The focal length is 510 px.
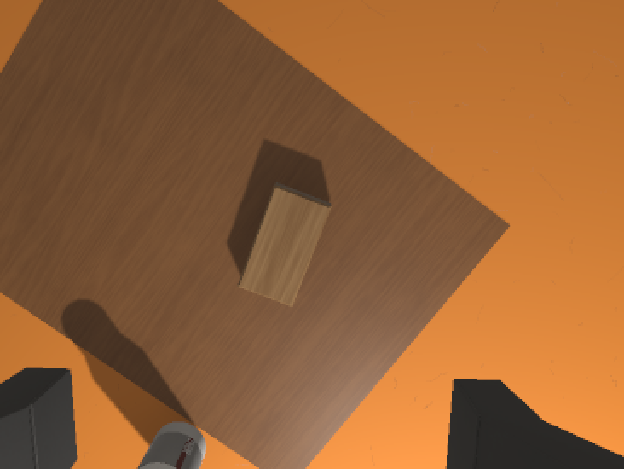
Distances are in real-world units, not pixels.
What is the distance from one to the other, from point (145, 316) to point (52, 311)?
7.4 centimetres

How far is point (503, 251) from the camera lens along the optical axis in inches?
14.73

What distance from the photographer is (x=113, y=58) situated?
13.96 inches

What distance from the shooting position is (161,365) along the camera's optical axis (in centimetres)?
39.3

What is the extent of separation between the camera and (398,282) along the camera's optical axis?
37.9cm

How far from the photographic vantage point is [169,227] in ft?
1.228

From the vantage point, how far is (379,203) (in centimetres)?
36.9

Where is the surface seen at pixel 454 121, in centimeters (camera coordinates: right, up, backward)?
(9.9, 7.8, -35.9)

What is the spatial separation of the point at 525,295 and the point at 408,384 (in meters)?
0.111

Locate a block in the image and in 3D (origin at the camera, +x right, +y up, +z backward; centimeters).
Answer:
(283, 244), at (-2.0, -0.7, -35.2)

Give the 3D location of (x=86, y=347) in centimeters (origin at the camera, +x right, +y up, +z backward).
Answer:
(-17.7, -8.8, -39.1)

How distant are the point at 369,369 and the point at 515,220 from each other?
0.155 meters

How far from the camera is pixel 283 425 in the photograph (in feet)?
1.312

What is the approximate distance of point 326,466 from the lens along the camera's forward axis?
40.6cm

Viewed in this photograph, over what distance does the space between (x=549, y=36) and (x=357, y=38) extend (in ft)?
0.423
